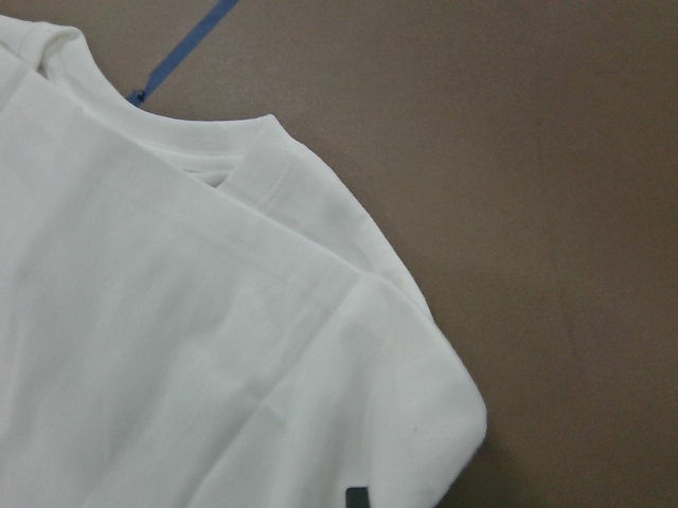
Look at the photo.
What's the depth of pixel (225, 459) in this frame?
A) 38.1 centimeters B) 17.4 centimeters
B
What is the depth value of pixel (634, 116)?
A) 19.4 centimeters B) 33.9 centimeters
A
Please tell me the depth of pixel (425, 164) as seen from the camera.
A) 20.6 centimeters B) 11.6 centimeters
A
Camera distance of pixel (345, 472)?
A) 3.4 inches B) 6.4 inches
B
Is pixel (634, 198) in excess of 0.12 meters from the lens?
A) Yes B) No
A
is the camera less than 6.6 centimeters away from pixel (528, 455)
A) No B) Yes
A
